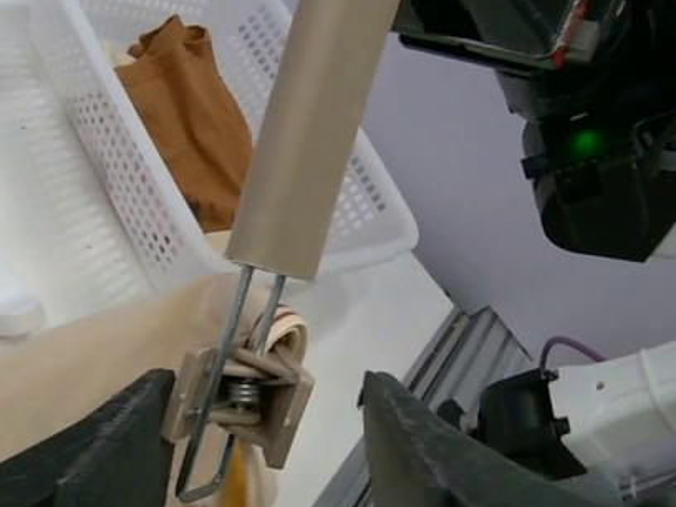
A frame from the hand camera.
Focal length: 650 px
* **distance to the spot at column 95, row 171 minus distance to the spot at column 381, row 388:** 0.390 meters
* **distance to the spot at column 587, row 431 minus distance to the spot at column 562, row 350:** -0.341 meters
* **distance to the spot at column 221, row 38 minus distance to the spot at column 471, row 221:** -0.123 meters
